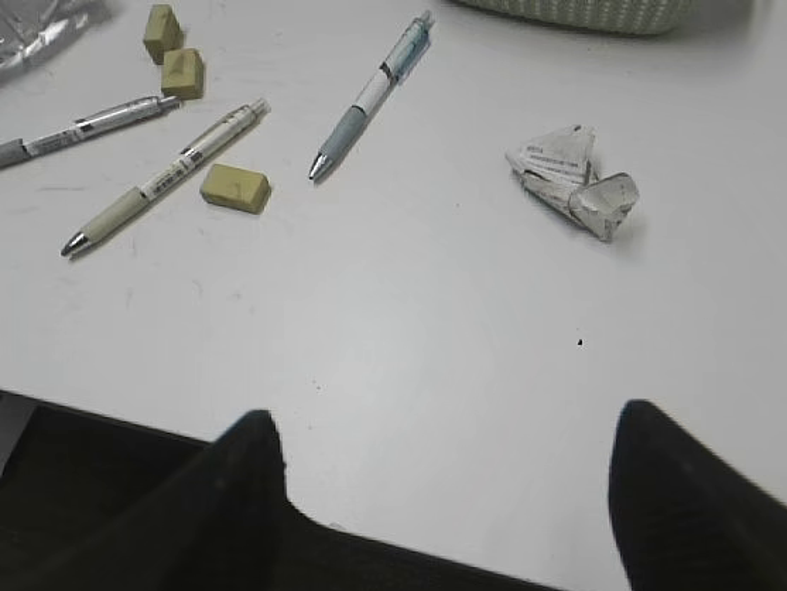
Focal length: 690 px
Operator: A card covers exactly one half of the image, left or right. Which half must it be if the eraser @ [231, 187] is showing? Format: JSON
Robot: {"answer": "right"}
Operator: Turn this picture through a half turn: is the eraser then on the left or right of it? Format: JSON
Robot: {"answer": "right"}
